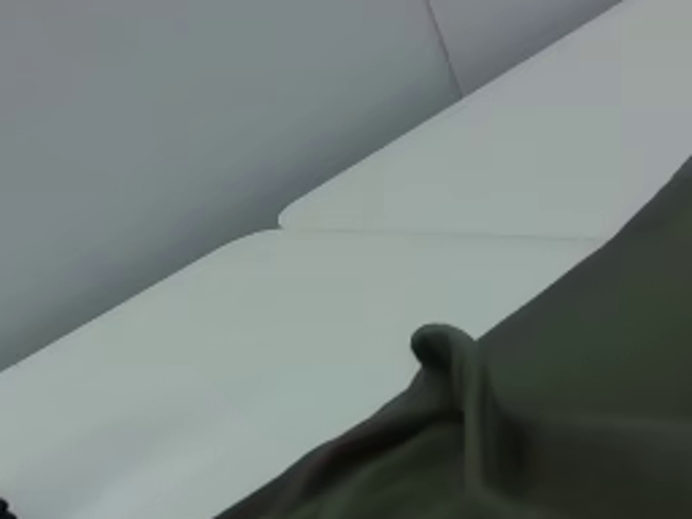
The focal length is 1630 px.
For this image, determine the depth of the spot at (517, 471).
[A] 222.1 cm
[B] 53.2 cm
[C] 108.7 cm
B
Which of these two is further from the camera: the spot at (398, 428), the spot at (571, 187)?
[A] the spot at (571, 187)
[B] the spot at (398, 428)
A
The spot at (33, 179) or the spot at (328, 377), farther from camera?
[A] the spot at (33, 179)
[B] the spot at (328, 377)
A
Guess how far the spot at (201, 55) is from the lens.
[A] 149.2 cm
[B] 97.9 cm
B
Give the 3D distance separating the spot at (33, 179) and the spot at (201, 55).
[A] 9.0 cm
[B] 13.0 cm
B
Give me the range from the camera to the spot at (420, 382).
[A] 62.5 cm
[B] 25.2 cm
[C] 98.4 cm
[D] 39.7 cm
A
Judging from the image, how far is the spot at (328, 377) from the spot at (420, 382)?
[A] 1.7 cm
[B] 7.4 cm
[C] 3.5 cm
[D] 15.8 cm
B
